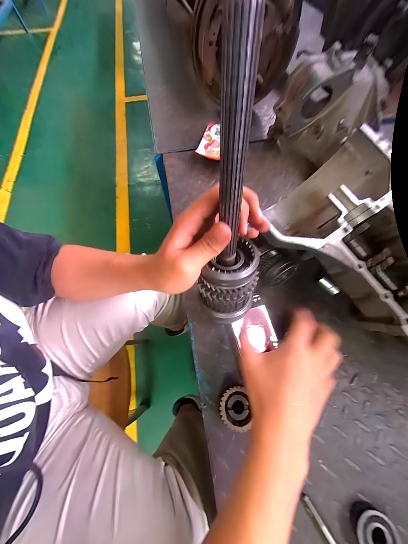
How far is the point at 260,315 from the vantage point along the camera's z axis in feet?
1.090

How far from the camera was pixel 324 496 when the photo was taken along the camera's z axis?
0.254 m

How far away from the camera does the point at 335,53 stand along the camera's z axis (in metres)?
0.370

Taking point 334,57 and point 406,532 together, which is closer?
point 406,532

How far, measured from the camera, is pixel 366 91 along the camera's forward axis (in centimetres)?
37.1

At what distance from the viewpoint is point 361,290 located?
0.929ft

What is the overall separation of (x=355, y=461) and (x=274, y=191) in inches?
21.02

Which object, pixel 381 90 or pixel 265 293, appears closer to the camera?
pixel 265 293

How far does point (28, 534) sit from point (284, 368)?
1.445 feet

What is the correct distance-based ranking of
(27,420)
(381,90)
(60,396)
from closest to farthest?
(27,420), (60,396), (381,90)

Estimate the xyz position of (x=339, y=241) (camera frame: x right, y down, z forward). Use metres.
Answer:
(0.206, -0.046, 0.269)

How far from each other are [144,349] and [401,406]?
937 millimetres

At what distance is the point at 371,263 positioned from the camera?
0.975ft

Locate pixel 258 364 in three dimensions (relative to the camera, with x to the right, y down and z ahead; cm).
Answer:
(7.2, 12.3, 23.6)

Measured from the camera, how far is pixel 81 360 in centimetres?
39.7

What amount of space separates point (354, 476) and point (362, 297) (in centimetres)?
26.6

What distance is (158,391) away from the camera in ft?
2.883

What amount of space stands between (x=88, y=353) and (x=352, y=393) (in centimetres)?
51.8

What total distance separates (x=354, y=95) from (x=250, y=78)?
1.619ft

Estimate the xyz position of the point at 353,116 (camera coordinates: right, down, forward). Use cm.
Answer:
(33.3, -34.6, 39.4)

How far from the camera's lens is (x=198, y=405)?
591 mm

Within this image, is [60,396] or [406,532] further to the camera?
[60,396]

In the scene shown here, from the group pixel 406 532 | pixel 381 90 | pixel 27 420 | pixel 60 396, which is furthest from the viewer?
pixel 381 90
